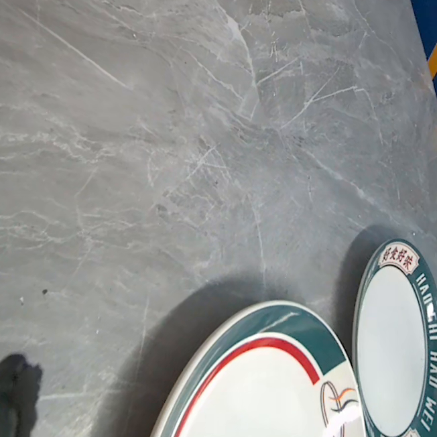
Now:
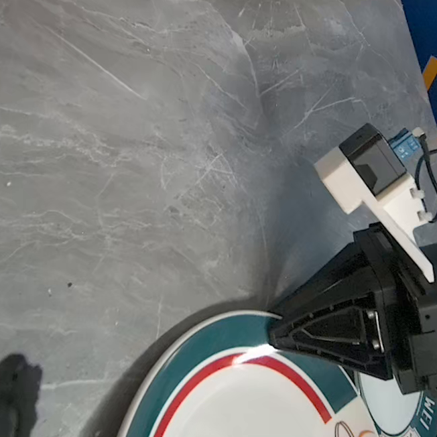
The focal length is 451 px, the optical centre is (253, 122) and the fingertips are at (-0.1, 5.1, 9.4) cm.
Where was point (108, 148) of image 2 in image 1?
[89, 142]
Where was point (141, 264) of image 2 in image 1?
[125, 267]
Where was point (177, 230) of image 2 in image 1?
[165, 229]
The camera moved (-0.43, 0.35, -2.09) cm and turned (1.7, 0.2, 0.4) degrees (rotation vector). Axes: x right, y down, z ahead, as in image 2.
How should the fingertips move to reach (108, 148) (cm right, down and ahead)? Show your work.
Same point in image 1: (89, 142)
Lens distortion: small
Without the rotation = (89, 142) rotated by (-1.7, -0.2, -0.4) degrees = (87, 157)
Parallax in x = 87 - 108 = -21 px
Pixels from centre = 87 - 253 = -166 px
Depth = (focal length * move right - pixels from centre * move ahead) / parallax = (451 * (-0.43) - (-166) * (-2.09)) / (-21) = (-193.93 - 346.94) / (-21) = -540.87 / (-21) = 25.8 cm
Right of the camera = (x - centre x) * depth / focal length = (108 - 253) * 25.8 / 451 = -8.3 cm
Down from the camera = (y - centre y) * depth / focal length = (148 - 122) * 25.8 / 451 = 1.5 cm
From the fingertips = (right, down, depth) - fingertips = (-8.3, 1.5, 25.8) - (-0.1, 5.1, 9.4) = (-8.2, -3.6, 16.4) cm
Would the fingertips close on that exact spot? no
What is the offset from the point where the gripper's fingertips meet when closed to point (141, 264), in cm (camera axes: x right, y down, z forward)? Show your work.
Same point in image 1: (125, 267)
Lens distortion: small
Without the rotation = (125, 267) rotated by (-1.7, -0.2, -0.4) degrees = (123, 283)
Parallax in y = 283 - 264 = 19 px
Pixels from centre = 283 - 122 = 161 px
Depth = (focal length * move down - pixels from centre * move ahead) / parallax = (451 * 0.35 - 161 * (-2.09)) / 19 = (157.85 - (-336.49)) / 19 = 494.34 / 19 = 26.0 cm
Right of the camera ≈ -6.5 cm
Down from the camera ≈ 7.7 cm
From the fingertips = (right, down, depth) - fingertips = (-6.5, 7.7, 26.0) - (-0.1, 5.1, 9.4) = (-6.4, 2.6, 16.6) cm
Would the fingertips close on that exact spot? no
